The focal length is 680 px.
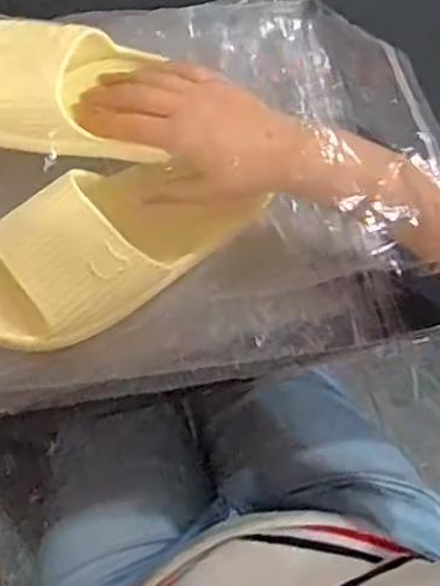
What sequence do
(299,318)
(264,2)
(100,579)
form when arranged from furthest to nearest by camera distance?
(100,579), (264,2), (299,318)

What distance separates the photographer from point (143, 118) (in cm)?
45.6

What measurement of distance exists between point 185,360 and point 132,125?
0.172 meters

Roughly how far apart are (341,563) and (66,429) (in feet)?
0.911

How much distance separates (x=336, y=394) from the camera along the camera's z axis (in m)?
0.710

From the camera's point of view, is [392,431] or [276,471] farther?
[392,431]

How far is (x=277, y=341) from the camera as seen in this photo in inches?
19.82

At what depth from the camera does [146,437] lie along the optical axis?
666 mm

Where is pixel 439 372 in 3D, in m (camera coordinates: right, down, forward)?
(0.399, 0.138, 1.321)

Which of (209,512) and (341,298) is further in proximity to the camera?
(209,512)

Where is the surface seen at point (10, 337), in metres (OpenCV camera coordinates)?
(-0.144, 0.030, 0.470)

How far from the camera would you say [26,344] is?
47.2 centimetres

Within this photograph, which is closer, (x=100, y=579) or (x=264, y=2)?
(x=264, y=2)

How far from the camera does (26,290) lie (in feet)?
1.520

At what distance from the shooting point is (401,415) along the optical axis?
1.299 meters

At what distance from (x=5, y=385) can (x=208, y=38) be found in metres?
0.327

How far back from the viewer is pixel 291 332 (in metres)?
0.503

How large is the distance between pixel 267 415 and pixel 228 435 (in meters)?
0.042

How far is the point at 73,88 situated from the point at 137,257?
0.140 metres

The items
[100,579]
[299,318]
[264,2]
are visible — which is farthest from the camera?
[100,579]

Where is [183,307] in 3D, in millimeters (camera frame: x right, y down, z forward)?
(-28, 10, 507)

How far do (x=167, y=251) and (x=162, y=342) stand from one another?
6.6 centimetres

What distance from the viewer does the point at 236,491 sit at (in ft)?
2.172
